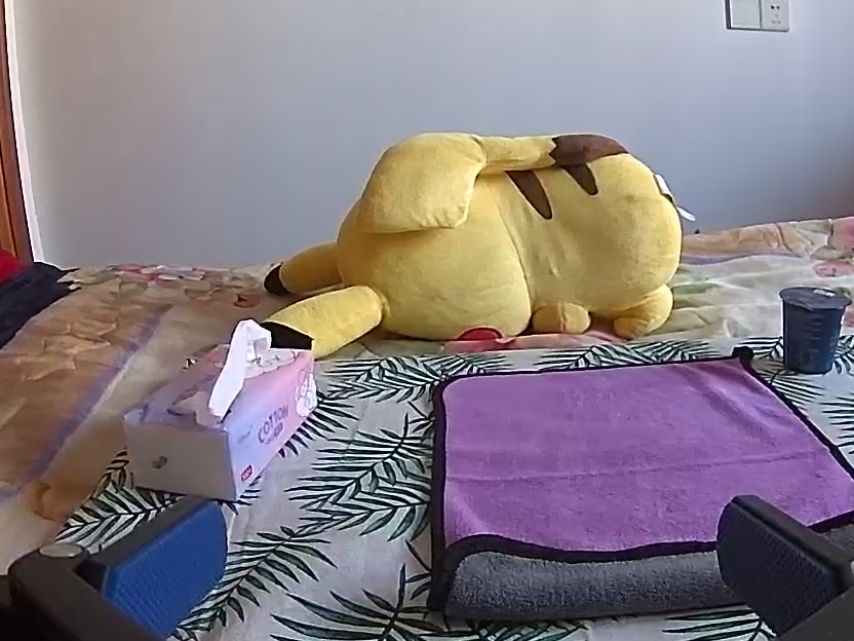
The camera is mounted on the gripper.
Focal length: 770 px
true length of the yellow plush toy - 0.460 m
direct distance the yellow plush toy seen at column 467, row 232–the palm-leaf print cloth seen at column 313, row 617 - 0.507 m
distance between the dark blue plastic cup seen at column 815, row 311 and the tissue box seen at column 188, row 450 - 0.529 m
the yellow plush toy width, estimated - 0.217 m
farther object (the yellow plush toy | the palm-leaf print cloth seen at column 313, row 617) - The yellow plush toy
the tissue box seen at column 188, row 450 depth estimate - 0.483 m
